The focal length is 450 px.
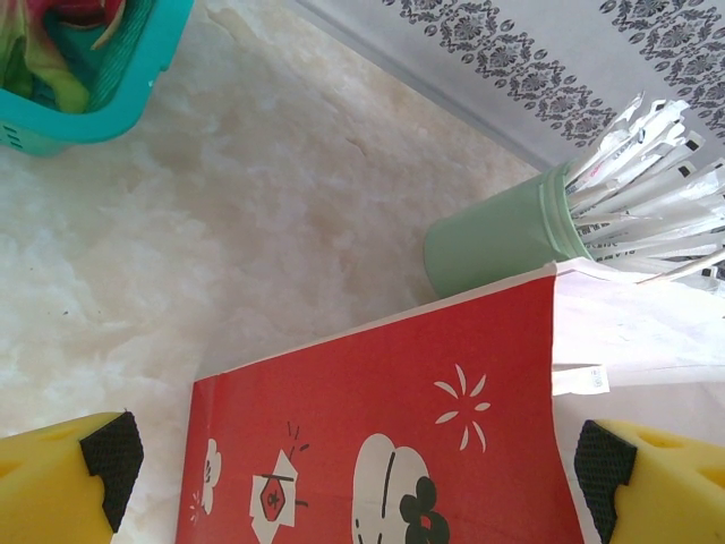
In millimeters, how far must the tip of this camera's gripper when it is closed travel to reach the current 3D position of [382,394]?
48

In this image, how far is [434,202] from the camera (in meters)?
0.487

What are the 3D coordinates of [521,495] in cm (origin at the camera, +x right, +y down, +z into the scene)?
(3.6, 4.7, 9.5)

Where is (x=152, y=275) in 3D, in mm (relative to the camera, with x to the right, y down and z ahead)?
(-138, 0, 302)

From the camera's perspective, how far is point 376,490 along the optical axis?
0.443 ft

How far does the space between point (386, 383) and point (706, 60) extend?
597mm

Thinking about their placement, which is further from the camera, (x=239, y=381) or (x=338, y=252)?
(x=338, y=252)

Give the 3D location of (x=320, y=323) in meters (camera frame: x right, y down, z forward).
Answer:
(-0.029, 0.039, 0.368)

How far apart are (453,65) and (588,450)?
533 mm

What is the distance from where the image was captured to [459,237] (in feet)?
1.438

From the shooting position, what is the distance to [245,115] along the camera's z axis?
0.376 meters

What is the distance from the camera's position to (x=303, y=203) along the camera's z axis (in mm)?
388

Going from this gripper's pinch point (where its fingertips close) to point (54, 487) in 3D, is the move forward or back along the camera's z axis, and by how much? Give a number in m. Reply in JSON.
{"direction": "back", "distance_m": 0.023}

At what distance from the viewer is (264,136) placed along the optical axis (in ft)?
1.253

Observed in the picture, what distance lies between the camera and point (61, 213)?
0.280m

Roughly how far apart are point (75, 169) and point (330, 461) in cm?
25.9

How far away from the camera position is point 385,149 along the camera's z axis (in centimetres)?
46.4

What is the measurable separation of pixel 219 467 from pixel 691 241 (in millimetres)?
363

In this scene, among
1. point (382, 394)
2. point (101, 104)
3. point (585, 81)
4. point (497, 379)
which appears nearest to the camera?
point (497, 379)

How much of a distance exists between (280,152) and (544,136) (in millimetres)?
428

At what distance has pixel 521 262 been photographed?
38.2 cm

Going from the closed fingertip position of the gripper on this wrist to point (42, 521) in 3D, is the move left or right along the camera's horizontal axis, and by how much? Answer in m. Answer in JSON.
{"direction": "left", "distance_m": 0.049}

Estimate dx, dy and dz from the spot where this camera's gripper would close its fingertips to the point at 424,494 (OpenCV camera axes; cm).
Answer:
(1.8, 2.5, 2.6)

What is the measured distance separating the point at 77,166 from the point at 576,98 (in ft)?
1.842

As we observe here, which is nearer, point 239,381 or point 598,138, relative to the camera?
point 239,381

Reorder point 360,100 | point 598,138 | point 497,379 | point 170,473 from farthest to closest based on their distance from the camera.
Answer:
point 360,100 > point 598,138 > point 170,473 > point 497,379

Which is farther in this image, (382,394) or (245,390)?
(245,390)
